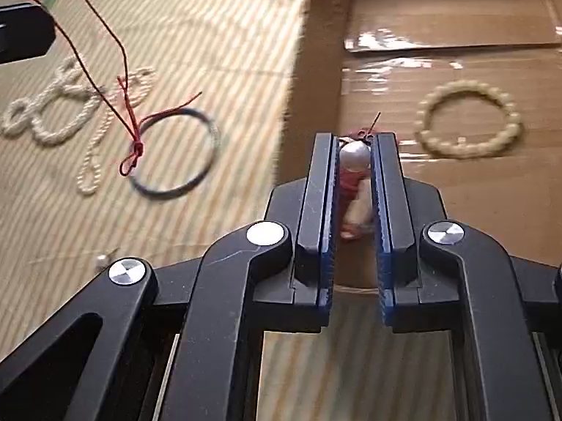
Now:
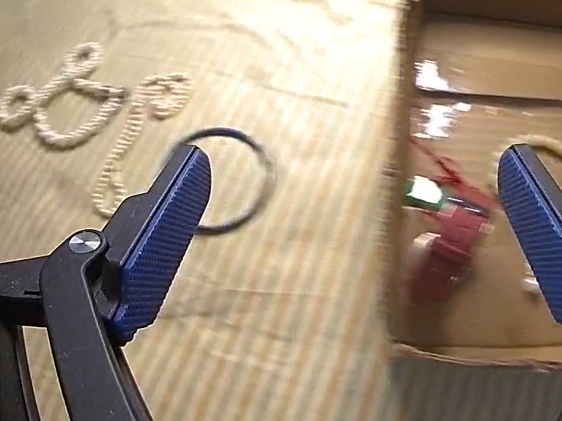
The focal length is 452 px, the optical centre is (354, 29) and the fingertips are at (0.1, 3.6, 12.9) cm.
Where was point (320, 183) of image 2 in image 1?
[258, 146]
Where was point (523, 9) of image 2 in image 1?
out of view
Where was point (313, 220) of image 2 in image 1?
[251, 179]
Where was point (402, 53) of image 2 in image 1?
[310, 21]
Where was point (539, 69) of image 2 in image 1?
[473, 18]
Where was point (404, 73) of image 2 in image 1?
[320, 40]
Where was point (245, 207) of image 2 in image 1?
[196, 172]
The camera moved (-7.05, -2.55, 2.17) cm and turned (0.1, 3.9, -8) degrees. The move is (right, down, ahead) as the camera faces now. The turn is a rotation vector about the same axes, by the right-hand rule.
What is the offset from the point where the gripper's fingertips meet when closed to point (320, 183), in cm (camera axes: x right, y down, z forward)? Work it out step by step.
Match in image 1: (258, 146)
Lens distortion: small
Corrected for the turn = (258, 146) rotated by (-0.1, -3.9, 8) degrees = (210, 132)
Parallax in x = 210 - 320 = -110 px
Pixels from centre = 210 - 354 = -144 px
Depth = (focal length · move right - pixels from centre · move ahead) / parallax = (452 · (-7.05) - (-144) · 2.17) / (-110) = (-3186.6 - (-312.48)) / (-110) = -2874.12 / (-110) = 26.1 cm
Right of the camera ≈ -2.0 cm
Down from the camera ≈ 9.3 cm
From the fingertips = (right, down, depth) - fingertips = (-2.0, 9.3, 26.1) - (0.1, 3.6, 12.9) = (-2.1, 5.7, 13.2) cm
Between the fingers? no
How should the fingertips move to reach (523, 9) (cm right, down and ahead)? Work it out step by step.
Match in image 1: out of view, so can't triangulate
Depth by eye ≈ 33.6 cm
Right of the camera ≈ 13.2 cm
Down from the camera ≈ -1.6 cm
From the fingertips = (right, down, depth) - fingertips = (13.2, -1.6, 33.6) - (0.1, 3.6, 12.9) = (13.1, -5.2, 20.7) cm
Between the fingers? no
